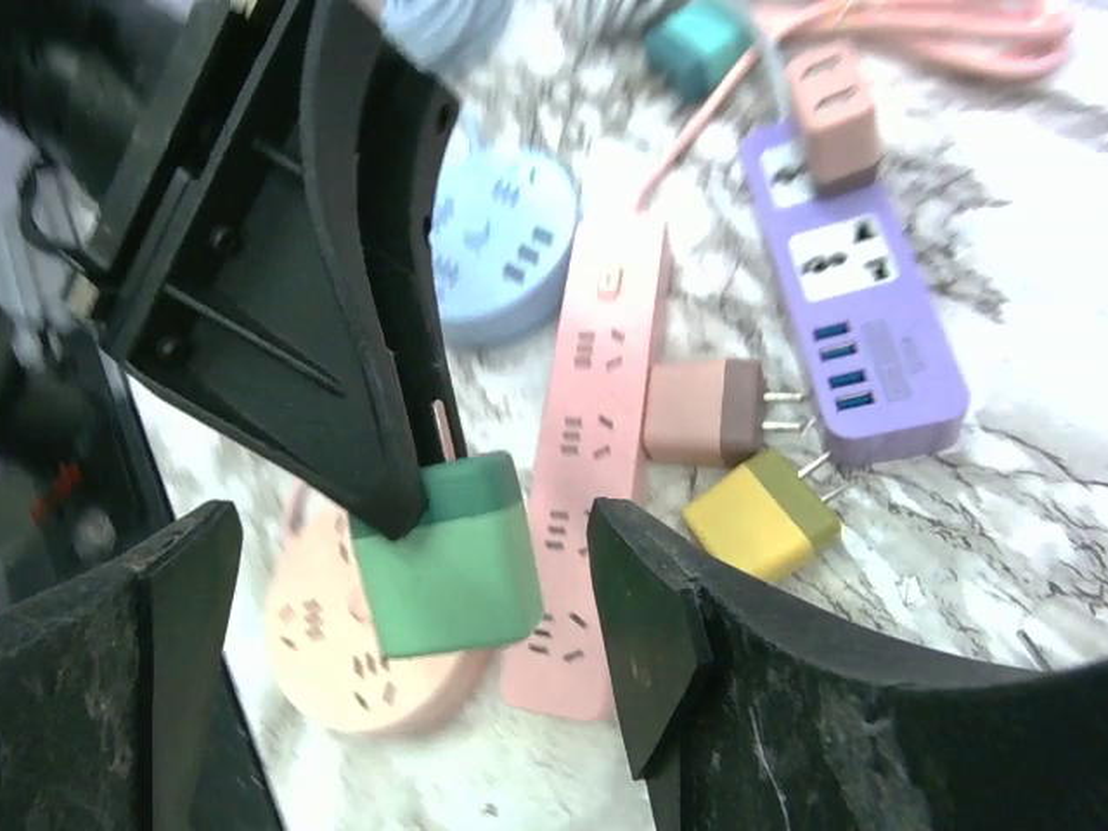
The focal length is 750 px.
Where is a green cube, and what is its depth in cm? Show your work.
Location: (452, 587)
Edges: (427, 467), (463, 649)
Size in the image = √((463 − 427)² + (649 − 467)²) = 186 px
Actual size ≈ 4.4 cm
Distance from the camera = focal length × actual size ÷ size in the image = 750 × 4.4 ÷ 186 = 17.7 cm
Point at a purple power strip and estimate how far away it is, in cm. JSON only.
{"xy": [890, 390], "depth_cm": 27.7}
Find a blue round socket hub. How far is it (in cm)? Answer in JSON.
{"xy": [502, 224], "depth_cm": 39.0}
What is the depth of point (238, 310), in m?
0.182
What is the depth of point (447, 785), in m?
0.319
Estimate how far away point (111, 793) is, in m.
0.088
